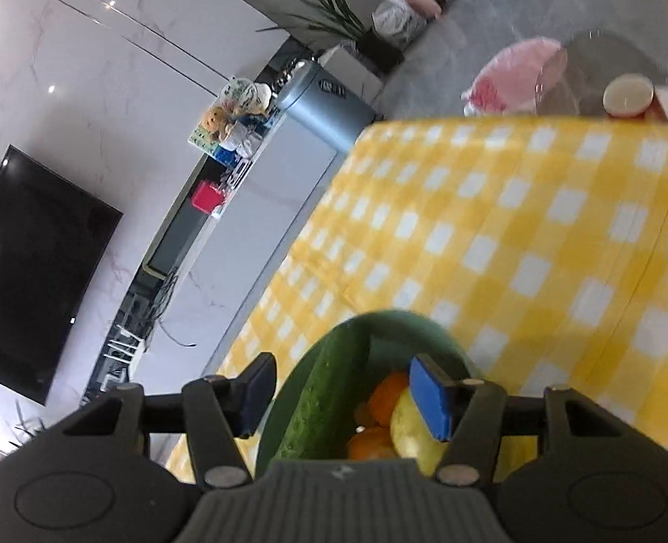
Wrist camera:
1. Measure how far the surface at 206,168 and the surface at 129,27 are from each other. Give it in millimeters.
855 millimeters
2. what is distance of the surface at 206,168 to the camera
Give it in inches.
73.6 inches
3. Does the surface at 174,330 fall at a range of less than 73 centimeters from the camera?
No
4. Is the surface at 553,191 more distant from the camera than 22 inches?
No
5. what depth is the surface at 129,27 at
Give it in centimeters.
147.1 centimeters
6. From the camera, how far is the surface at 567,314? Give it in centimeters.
22.7 centimeters
